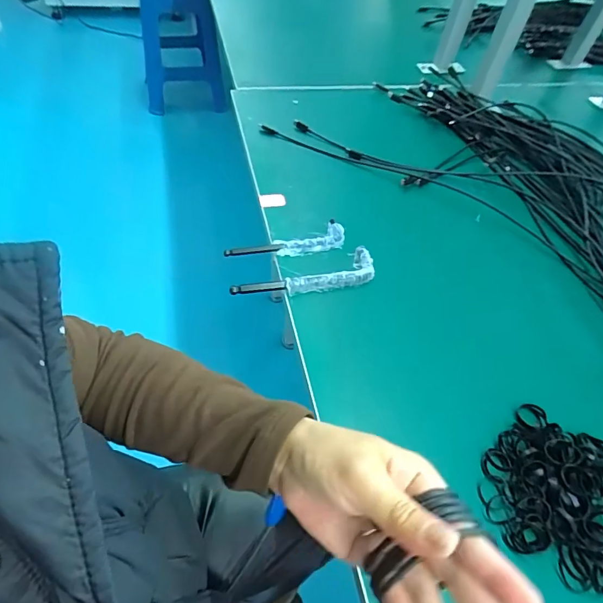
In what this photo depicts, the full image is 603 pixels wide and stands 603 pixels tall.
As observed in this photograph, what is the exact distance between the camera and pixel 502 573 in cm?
19.6

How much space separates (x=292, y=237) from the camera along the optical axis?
541mm

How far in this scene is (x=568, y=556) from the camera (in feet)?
1.121

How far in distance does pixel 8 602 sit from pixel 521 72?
1.363 meters

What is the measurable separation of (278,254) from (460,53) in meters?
0.816

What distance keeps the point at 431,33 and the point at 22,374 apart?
4.013 ft

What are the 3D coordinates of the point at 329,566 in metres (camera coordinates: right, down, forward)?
(0.055, 0.522, 0.796)

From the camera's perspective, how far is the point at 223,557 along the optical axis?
0.447m

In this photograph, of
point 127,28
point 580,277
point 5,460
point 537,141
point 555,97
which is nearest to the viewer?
point 5,460

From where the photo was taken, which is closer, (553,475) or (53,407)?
(53,407)

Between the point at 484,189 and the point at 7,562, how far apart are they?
2.242 feet

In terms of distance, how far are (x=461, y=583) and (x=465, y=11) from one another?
0.997 metres

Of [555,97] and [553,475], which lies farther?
[555,97]

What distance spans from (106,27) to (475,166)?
2.268 meters

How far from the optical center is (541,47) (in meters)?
1.044

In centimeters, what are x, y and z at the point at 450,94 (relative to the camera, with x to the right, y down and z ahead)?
(27.3, -38.0, 78.0)

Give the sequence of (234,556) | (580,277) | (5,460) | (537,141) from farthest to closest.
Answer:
(537,141)
(580,277)
(234,556)
(5,460)

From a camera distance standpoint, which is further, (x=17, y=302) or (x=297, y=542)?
(x=297, y=542)

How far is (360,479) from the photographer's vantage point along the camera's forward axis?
0.718ft

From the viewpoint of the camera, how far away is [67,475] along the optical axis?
126mm

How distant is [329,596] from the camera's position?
76.1 centimetres

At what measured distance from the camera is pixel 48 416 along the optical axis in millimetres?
125

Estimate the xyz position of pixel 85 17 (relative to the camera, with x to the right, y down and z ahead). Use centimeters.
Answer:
(-113.7, -149.0, 220.0)
